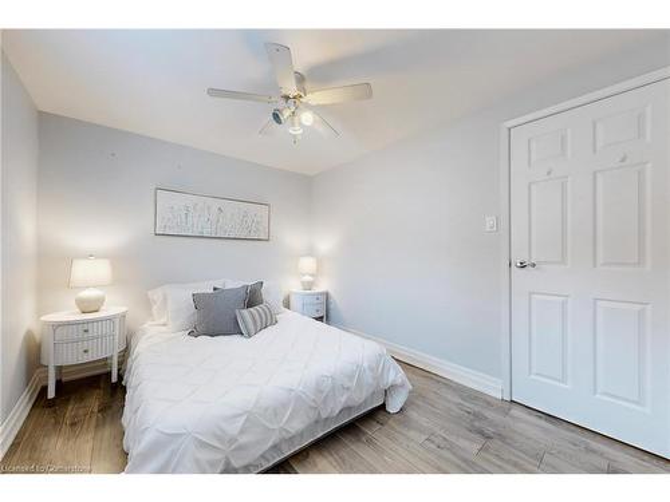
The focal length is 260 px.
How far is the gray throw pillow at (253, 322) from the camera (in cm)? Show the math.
Edge pixels: (238, 325), (276, 315)
Real size ~ 31.9 cm
Size in pixels = sqrt((276 - 238)**2 + (325 - 315)**2) = 39 px
Distance from the camera = focal length * real size / size in pixels = 260 * 31.9 / 39 = 212.7 cm
